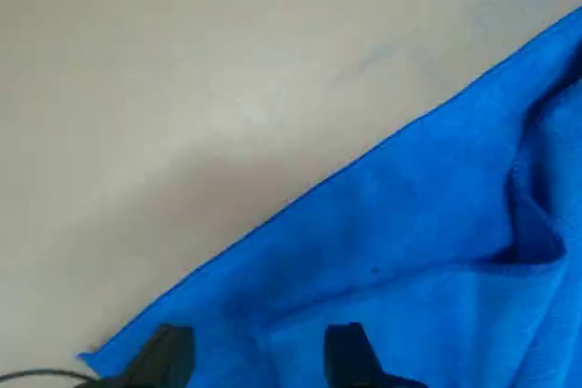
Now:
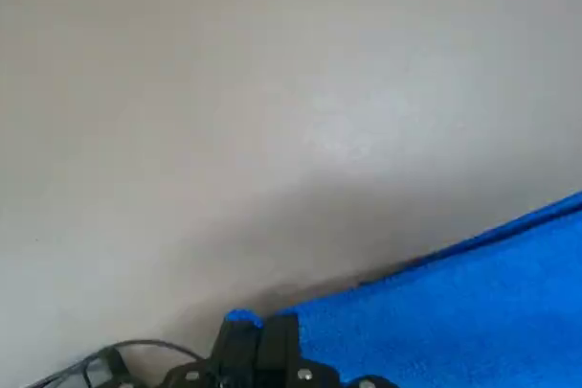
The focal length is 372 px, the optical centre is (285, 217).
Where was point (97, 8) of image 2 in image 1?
out of view
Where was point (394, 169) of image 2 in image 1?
[98, 198]
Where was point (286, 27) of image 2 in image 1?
out of view
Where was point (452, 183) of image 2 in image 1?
[168, 204]
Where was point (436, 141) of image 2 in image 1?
[139, 158]
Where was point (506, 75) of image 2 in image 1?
[200, 73]
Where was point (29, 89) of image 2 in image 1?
out of view
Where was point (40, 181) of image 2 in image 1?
out of view
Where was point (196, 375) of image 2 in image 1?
on the gripper
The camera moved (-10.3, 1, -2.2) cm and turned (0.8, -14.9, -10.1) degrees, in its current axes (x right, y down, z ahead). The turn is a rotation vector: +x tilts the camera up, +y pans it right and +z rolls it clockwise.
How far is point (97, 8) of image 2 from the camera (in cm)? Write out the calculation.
Same point in image 1: out of view, so can't triangulate
Depth by eye ≈ 24.1 cm
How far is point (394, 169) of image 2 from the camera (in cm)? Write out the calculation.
Same point in image 1: (98, 198)
Lens distortion: small
Without the rotation = (98, 198) rotated by (-0.8, 14.9, 10.1) degrees = (212, 183)
Parallax in x = 212 - 394 = -182 px
Pixels from centre = 212 - 285 = -73 px
Depth = (focal length * move right - pixels from centre * move ahead) / parallax = (372 * (-10.3) - (-73) * (-2.2)) / (-182) = (-3831.6 - 160.6) / (-182) = -3992.2 / (-182) = 21.9 cm
